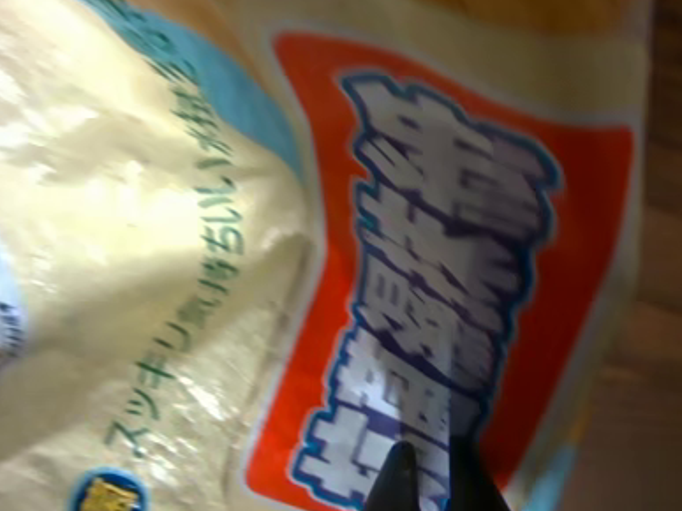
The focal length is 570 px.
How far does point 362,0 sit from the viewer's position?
0.360 ft

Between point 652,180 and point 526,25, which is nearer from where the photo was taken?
point 526,25

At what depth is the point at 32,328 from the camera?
12.9cm

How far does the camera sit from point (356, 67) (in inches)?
4.38

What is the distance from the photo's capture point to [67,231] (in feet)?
0.408

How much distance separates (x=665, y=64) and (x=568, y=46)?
0.089ft

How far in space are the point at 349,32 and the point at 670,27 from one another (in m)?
0.071

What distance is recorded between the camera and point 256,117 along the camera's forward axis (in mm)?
116

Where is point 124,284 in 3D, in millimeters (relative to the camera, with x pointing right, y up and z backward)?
(-45, -6, -126)

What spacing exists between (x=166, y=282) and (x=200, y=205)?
18mm

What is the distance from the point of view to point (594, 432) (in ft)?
0.545

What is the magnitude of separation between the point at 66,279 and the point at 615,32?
0.409 ft

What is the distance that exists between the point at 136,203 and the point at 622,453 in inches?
6.21

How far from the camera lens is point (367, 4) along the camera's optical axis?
0.361 feet

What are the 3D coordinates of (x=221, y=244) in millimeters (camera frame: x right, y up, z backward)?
(-24, 2, -123)

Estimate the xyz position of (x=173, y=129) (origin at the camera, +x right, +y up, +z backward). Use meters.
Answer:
(-0.032, 0.025, -0.119)

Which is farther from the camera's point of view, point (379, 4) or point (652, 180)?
point (652, 180)

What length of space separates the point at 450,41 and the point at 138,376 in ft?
0.317

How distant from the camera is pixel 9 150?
0.399 feet

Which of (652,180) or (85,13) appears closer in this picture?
(85,13)

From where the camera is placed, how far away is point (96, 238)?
0.124m
